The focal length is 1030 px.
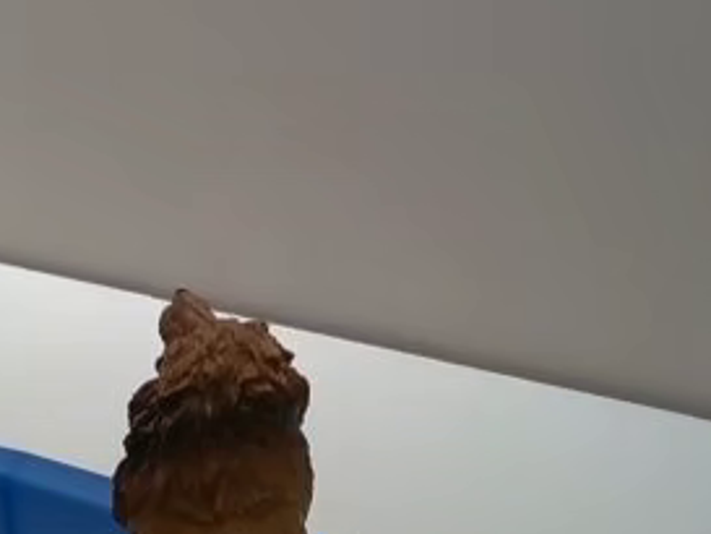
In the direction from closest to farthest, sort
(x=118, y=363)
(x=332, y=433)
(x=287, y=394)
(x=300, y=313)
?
(x=287, y=394) < (x=332, y=433) < (x=118, y=363) < (x=300, y=313)

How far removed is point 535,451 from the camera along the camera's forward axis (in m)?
0.495

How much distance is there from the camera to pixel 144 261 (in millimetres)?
598

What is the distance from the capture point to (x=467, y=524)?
1.455ft

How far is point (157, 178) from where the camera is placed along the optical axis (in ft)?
1.881

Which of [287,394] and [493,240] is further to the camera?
[493,240]

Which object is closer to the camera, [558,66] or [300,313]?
[558,66]

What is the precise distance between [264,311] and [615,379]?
0.626 feet

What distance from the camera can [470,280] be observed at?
0.547 m

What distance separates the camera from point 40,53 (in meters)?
0.561

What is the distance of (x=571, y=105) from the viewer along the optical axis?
499mm

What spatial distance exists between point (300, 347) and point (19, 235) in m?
0.196

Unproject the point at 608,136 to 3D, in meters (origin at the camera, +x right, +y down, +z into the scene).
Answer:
(0.113, -0.058, 0.500)

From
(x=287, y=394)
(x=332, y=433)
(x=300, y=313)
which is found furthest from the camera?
(x=300, y=313)

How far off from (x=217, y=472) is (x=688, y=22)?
37.5cm

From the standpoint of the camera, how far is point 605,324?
1.763ft

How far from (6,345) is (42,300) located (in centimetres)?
5.1

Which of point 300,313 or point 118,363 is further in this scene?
point 300,313

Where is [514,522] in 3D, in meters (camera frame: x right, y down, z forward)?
(0.067, 0.110, 0.449)

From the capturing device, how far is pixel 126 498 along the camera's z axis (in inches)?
6.52

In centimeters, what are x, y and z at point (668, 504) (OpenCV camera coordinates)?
(13.6, 10.5, 47.0)

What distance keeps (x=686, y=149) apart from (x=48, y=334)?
33.0 centimetres

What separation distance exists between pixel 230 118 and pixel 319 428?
0.171m
